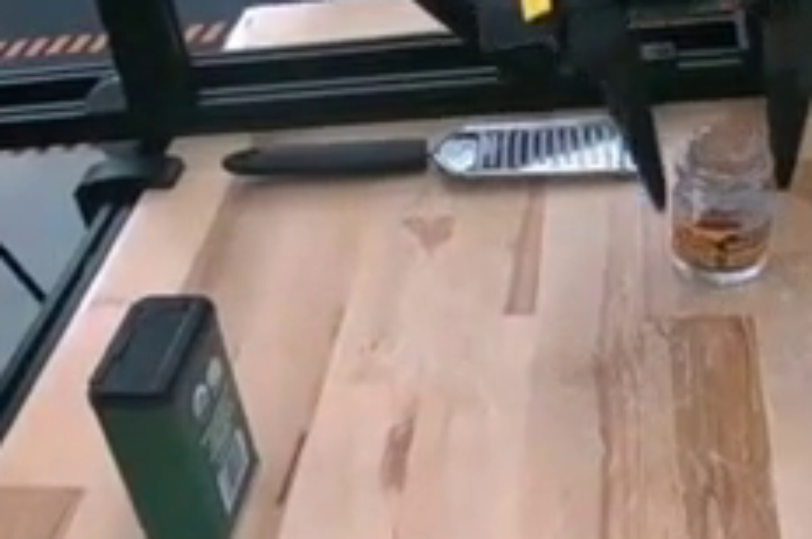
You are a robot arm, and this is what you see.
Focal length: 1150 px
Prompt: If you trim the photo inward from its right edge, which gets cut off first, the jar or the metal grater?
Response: the jar

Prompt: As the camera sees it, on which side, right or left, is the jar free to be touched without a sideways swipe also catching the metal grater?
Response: right

